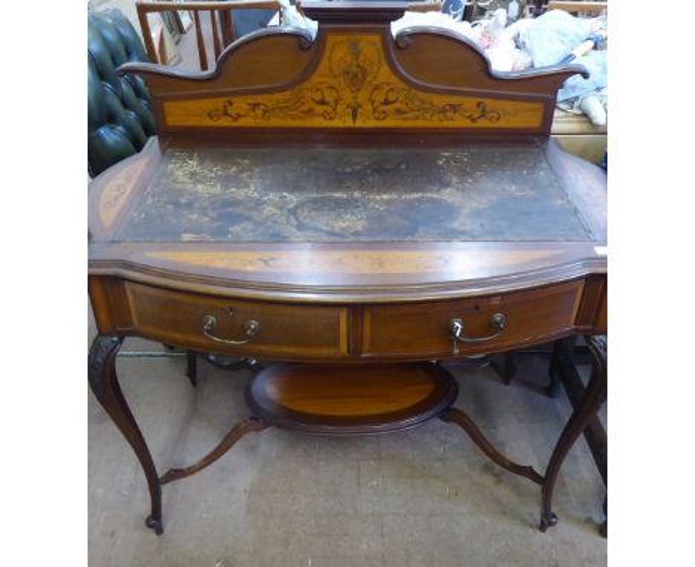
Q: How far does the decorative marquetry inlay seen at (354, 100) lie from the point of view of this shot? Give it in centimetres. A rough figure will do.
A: The camera is 176 cm from the decorative marquetry inlay seen at (354, 100).
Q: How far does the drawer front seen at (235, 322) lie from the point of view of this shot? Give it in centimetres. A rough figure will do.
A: The camera is 151 cm from the drawer front seen at (235, 322).
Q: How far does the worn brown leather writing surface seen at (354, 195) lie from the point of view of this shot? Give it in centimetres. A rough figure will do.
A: The camera is 164 cm from the worn brown leather writing surface seen at (354, 195).
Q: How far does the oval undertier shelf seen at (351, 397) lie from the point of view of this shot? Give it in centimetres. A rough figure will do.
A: The camera is 201 cm from the oval undertier shelf seen at (351, 397).
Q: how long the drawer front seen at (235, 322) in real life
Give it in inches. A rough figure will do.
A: Maybe 15 in.
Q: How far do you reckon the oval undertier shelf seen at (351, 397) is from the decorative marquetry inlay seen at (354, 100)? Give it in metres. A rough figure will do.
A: That's roughly 0.69 m.
